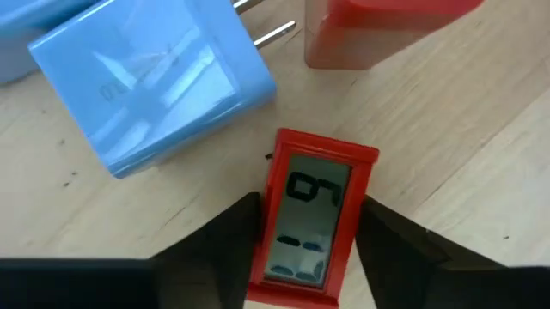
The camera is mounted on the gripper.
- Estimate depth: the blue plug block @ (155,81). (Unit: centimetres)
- 6.7 centimetres.
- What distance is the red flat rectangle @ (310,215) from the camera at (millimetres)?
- Close to 94 millimetres.
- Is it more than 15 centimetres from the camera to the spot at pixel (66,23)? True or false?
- False
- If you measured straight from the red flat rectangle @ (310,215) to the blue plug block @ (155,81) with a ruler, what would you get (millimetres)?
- They're about 62 millimetres apart.
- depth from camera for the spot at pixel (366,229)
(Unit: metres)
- 0.089 metres.
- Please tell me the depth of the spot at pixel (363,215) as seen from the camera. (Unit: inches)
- It's roughly 3.6 inches from the lens.
